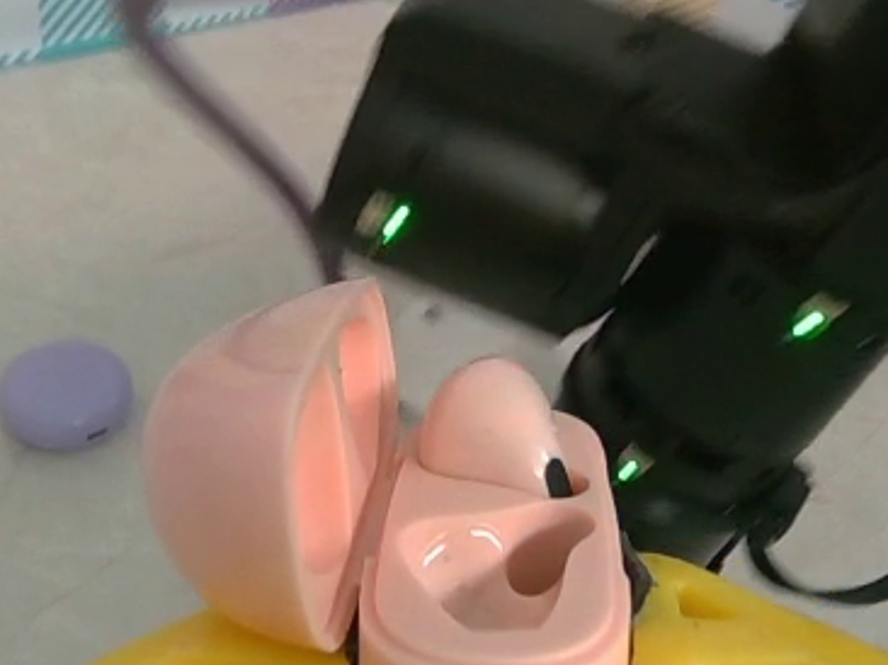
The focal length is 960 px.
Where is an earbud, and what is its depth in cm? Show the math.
Location: (488, 430)
Edge pixels: (427, 410), (553, 434)
Apparent span = sqrt((553 - 427)**2 + (434 - 410)**2) = 128 px
True span ~ 1.2 cm
Distance = focal length * true span / apparent span = 960 * 1.2 / 128 = 9.0 cm
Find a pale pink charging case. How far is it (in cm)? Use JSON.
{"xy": [299, 370], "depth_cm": 6.8}
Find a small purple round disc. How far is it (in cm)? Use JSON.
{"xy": [69, 394], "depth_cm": 37.3}
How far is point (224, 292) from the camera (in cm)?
45.8
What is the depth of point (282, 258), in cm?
48.6
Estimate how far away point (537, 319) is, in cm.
19.8
